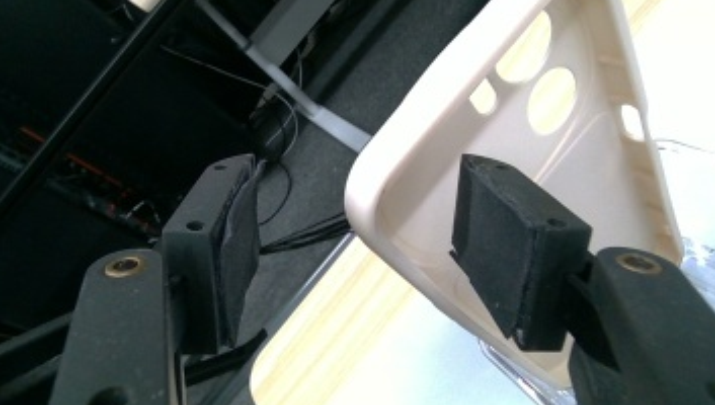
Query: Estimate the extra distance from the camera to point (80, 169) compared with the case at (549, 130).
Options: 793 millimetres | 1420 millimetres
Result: 1420 millimetres
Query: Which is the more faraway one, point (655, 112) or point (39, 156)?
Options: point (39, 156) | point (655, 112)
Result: point (39, 156)
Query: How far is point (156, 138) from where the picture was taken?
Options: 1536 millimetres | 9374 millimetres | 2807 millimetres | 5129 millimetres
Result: 1536 millimetres
